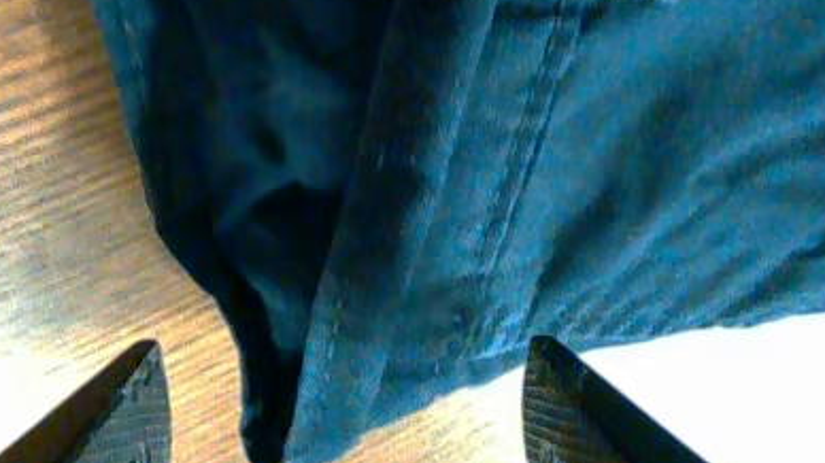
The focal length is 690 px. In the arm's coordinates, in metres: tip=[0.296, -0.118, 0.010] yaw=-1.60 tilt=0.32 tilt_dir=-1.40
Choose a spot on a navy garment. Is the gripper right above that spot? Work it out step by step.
Navy garment: pixel (564, 9)
Going straight down, the gripper lands at: (321, 323)
Gap right in the image ≈ 0.040 m
Gap up in the image ≈ 0.045 m
Image right, in the arm's axes = (cos(yaw), sin(yaw)) = (cos(-1.60), sin(-1.60)) = (-0.029, -1.000)
Image up, in the arm's axes = (-sin(yaw), cos(yaw)) = (1.000, -0.029)
Move = gap right × image right + gap up × image up = 0.040 × (-0.029, -1.000) + 0.045 × (1.000, -0.029) = (0.044, -0.041) m
New position = tip + move = (0.296, -0.118) + (0.044, -0.041) = (0.340, -0.159) m
Length of the move = √(0.044² + (-0.041)²) = 0.060 m
Lined up (within 0.02 m)? 0.060 ≥ 0.02, so no
